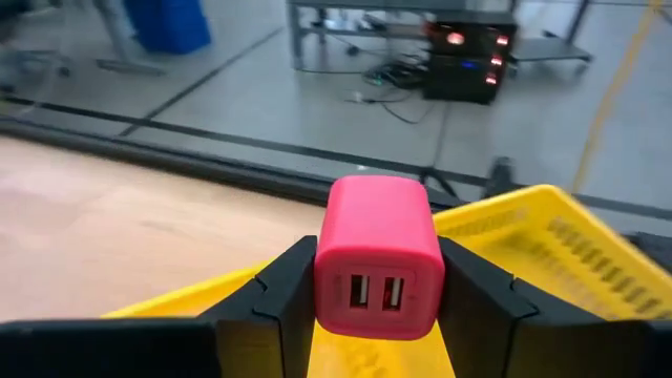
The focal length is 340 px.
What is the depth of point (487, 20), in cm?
204.8
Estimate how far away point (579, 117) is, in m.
2.09
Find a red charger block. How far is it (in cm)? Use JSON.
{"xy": [379, 261], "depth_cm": 8.0}
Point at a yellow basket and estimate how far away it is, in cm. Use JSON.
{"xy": [528, 229], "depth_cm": 24.2}
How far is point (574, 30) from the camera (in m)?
2.65
